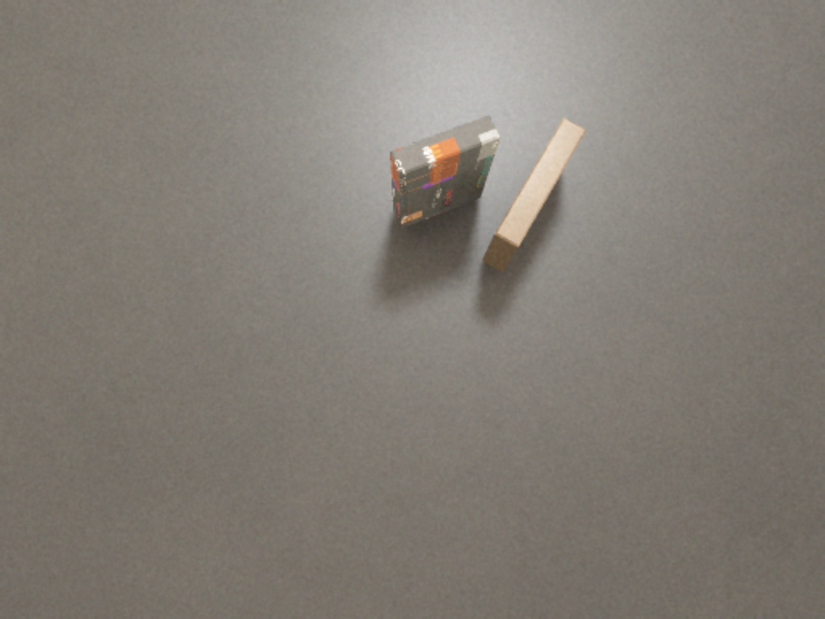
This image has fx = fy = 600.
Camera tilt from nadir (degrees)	11
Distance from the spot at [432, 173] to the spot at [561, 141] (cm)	5.8
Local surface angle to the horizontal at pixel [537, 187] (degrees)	0
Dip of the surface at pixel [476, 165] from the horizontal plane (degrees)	90
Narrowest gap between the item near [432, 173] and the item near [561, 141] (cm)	1.6
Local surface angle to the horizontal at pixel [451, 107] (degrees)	0
